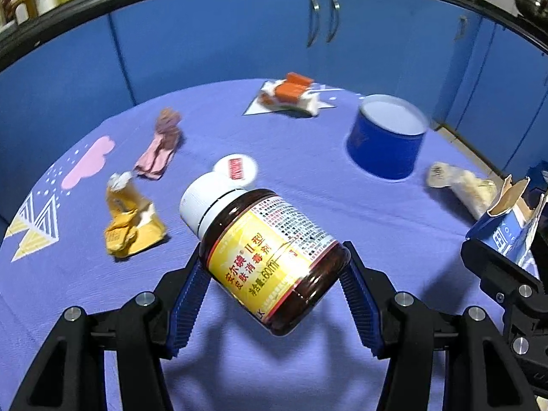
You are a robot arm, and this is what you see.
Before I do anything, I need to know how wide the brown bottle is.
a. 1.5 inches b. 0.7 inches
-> a. 1.5 inches
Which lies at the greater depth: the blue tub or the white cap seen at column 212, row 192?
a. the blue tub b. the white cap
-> a. the blue tub
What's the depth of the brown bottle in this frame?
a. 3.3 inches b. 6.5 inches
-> a. 3.3 inches
